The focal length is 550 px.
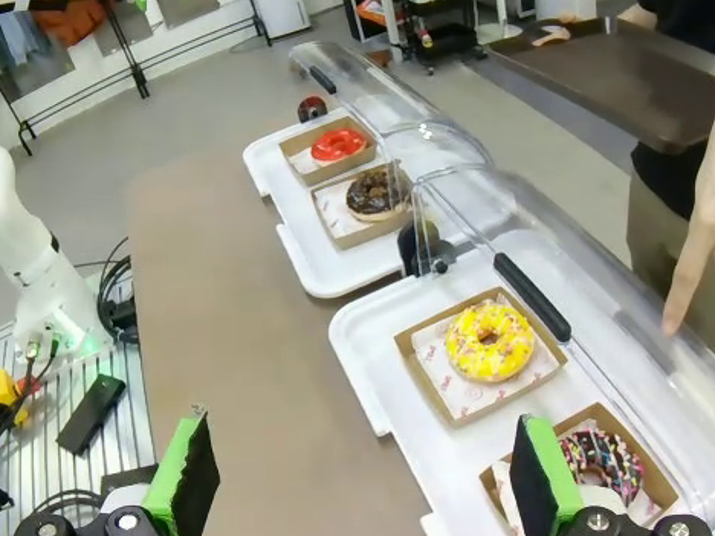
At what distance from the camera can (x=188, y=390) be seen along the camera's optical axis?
2.164 feet

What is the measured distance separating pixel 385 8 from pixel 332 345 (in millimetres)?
2826

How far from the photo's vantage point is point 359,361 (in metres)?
0.622

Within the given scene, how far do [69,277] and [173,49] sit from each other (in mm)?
3451

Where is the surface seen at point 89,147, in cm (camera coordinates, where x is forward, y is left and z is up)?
(321.7, 170.5, 78.0)

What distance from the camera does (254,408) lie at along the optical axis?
62.1 cm

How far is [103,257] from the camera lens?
230.2 centimetres

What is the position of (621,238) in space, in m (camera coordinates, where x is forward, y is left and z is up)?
(1.840, -0.943, 0.107)

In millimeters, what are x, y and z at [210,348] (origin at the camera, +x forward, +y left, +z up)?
(699, 191, -105)

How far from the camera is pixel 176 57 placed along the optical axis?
386.9 cm

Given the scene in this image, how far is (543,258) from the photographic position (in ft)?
1.438

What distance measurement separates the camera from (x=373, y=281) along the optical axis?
71.9 cm

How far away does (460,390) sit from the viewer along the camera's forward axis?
572 mm

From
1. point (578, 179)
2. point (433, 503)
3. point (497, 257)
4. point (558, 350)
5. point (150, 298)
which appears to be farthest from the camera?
point (578, 179)

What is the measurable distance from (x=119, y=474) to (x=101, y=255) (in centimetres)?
180.6

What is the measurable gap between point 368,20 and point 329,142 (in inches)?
116.20

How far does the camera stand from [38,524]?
9.2cm

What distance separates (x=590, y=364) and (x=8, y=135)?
168.93 inches

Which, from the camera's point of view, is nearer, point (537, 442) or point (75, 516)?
point (537, 442)

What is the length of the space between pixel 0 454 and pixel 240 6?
385.1 cm

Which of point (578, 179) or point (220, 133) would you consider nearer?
point (578, 179)

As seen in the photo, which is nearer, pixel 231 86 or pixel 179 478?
pixel 179 478

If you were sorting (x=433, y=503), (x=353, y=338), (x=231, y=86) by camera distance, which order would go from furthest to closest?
1. (x=231, y=86)
2. (x=353, y=338)
3. (x=433, y=503)
